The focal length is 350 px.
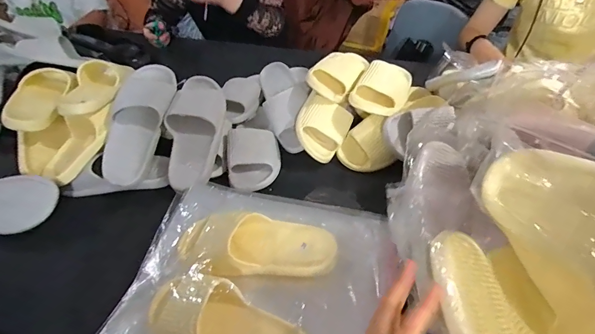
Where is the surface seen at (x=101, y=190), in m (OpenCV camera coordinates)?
(-0.412, 0.050, 0.735)

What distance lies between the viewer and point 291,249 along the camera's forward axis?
1.817ft

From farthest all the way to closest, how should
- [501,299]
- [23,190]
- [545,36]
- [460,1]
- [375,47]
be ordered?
[375,47] → [460,1] → [545,36] → [23,190] → [501,299]

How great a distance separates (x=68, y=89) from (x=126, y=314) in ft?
1.741

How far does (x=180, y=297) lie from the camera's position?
1.529ft

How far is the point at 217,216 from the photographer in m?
0.570

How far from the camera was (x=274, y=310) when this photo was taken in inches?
19.56

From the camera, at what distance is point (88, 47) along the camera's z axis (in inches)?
40.82

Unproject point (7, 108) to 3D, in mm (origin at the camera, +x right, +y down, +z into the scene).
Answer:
(-609, -124, 736)

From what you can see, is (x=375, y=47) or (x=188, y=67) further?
(x=375, y=47)

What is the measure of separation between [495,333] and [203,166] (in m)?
0.548

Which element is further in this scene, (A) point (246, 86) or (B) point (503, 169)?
(A) point (246, 86)

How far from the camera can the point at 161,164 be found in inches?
30.42

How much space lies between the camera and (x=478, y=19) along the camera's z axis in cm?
109.0

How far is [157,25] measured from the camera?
3.539 ft

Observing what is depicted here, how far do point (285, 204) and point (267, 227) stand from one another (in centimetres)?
5.5

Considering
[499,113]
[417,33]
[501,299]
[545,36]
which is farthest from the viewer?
[417,33]

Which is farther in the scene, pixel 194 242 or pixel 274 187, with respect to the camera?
pixel 274 187

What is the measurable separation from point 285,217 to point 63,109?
1.758 ft

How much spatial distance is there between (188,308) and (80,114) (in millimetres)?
502

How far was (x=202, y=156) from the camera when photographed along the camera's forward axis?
710mm

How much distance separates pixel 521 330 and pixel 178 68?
983 mm

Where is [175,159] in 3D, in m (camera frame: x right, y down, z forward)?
(-0.250, -0.016, 0.714)
